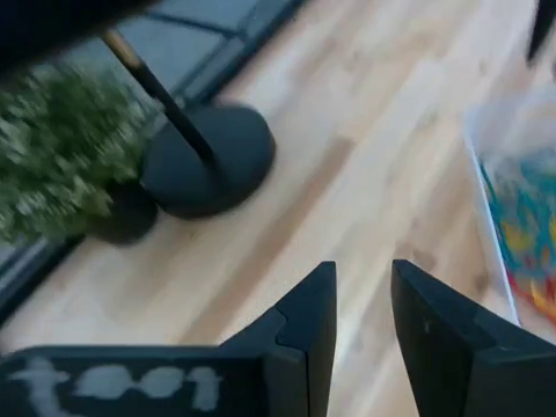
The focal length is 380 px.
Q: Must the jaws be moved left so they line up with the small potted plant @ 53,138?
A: Yes
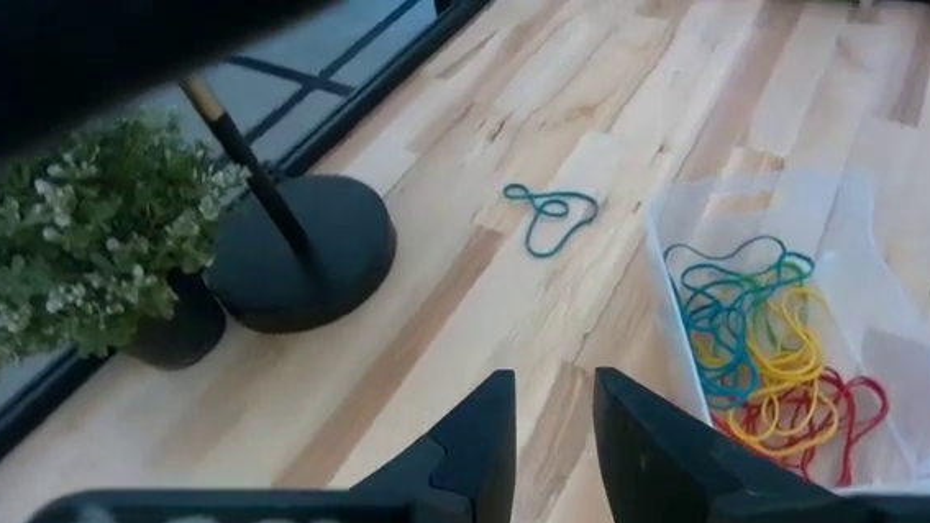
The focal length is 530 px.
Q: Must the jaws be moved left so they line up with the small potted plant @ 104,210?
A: Yes
